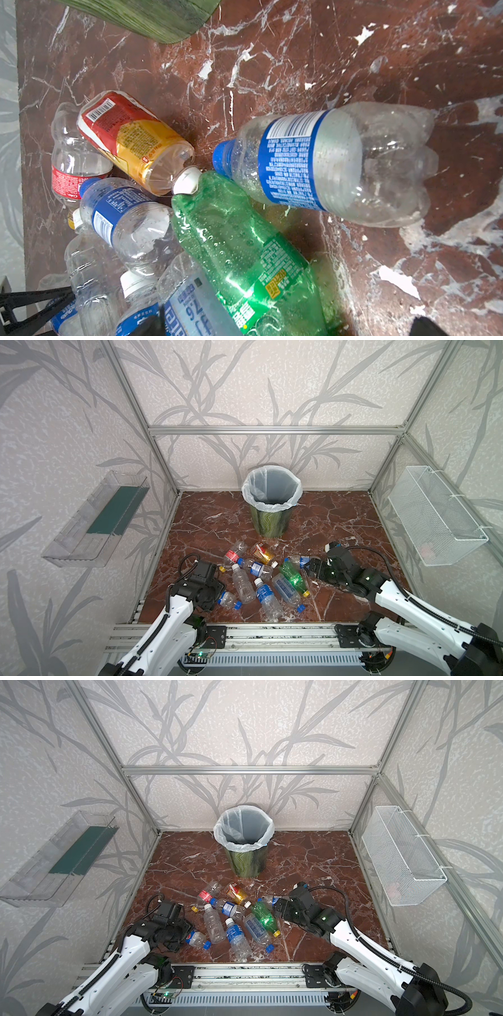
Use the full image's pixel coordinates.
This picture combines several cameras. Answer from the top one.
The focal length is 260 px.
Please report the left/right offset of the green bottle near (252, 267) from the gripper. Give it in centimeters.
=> left: 1.9
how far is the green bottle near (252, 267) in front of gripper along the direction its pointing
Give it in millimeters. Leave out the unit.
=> 64
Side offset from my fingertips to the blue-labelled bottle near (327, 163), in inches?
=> right: 0.9
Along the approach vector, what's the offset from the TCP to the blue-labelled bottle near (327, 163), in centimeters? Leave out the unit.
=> 5.5
